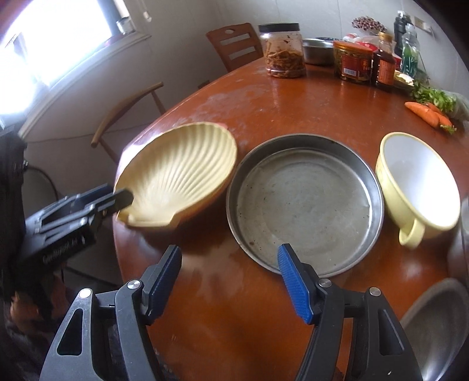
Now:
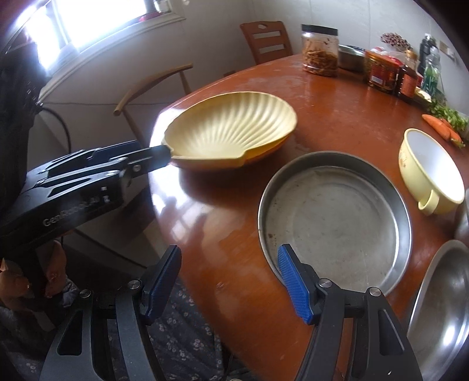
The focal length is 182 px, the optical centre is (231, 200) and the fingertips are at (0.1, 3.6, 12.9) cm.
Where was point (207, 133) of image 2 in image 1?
[157, 178]
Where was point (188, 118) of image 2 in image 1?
[139, 162]
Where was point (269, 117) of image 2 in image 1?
[214, 152]
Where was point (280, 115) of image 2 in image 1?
[224, 149]
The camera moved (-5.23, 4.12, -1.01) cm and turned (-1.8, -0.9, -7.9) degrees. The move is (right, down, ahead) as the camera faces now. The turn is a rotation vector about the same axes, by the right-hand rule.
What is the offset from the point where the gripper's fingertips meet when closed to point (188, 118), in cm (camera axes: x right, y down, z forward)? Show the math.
Match in image 1: (139, 162)
Lens distortion: too large to triangulate
Depth ≈ 22.4 cm
Right of the camera ≈ -5.9 cm
Down from the camera ≈ -11.2 cm
Offset = (right, down, depth) − fingertips = (-5.9, -11.2, 22.4) − (0.1, 3.6, 12.9) = (-6.0, -14.8, 9.5) cm
Between the fingers? no
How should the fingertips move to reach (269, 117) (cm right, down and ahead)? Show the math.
Match in image 1: (214, 152)
Lens distortion: too large to triangulate
Depth ≈ 20.2 cm
Right of the camera ≈ 4.7 cm
Down from the camera ≈ -10.2 cm
Offset = (right, down, depth) − fingertips = (4.7, -10.2, 20.2) − (0.1, 3.6, 12.9) = (4.6, -13.8, 7.3) cm
Between the fingers? no
